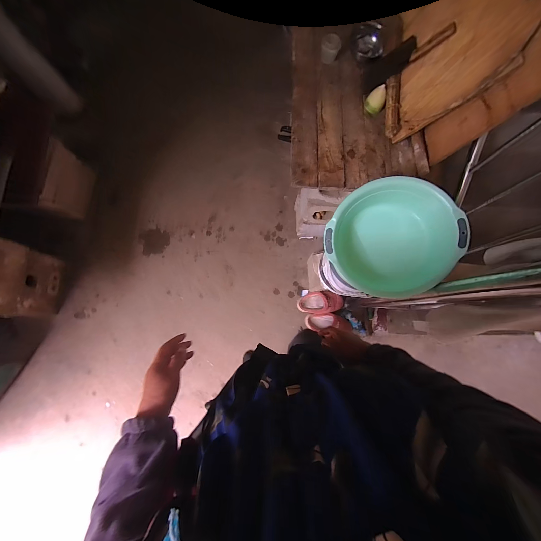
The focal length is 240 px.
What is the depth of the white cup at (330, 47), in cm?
91.7
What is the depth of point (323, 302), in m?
1.273
